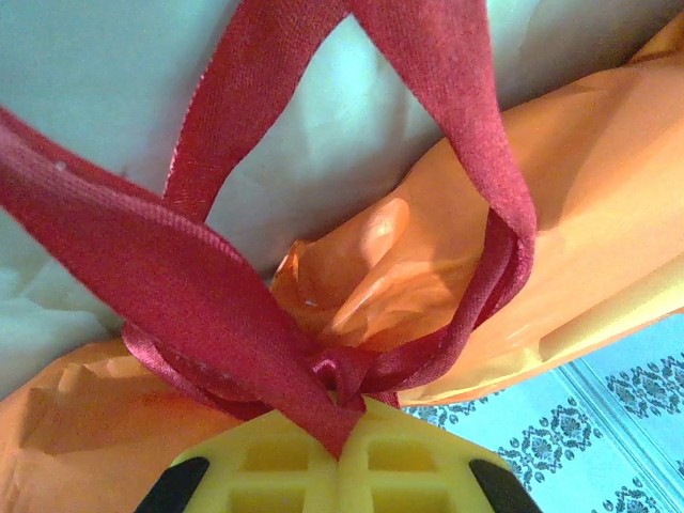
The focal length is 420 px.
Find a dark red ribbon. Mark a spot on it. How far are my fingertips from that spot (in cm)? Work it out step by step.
Where the fingertips would meet: pixel (338, 413), depth ≈ 9.4 cm
Dark red ribbon: pixel (207, 328), depth ≈ 6.0 cm
Forward = object depth − fingertip depth = 6.0 − 9.4 = -3.4 cm
Right of the fingertips ≈ -1.9 cm
Down from the fingertips ≈ -2.5 cm
Distance = √(forward² + right² + down²) = √((-3.4)² + (-1.9)² + (-2.5)²) = 4.6 cm
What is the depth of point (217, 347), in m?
0.06
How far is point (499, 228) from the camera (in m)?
0.08
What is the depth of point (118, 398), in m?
0.10
